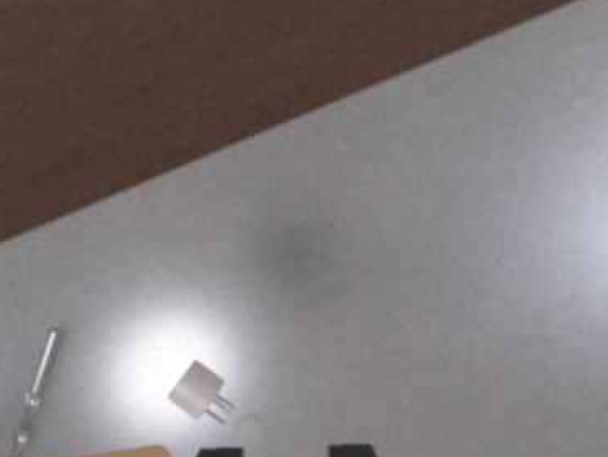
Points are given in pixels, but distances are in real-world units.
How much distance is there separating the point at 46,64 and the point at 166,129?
285mm

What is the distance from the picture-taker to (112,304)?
395 mm

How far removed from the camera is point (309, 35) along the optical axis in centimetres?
117.3

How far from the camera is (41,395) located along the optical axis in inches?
15.38

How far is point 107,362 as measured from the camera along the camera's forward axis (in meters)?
0.395

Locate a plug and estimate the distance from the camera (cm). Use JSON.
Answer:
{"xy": [199, 392], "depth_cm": 36.1}

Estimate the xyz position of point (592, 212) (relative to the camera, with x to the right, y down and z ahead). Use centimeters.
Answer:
(20.9, -1.1, 40.2)

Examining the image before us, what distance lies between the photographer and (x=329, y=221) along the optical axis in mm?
398

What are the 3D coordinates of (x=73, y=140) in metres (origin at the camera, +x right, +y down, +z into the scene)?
(-0.491, -0.186, 1.164)

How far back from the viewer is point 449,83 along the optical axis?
39.9 centimetres

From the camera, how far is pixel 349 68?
1.175 m

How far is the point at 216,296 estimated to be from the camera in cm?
39.7
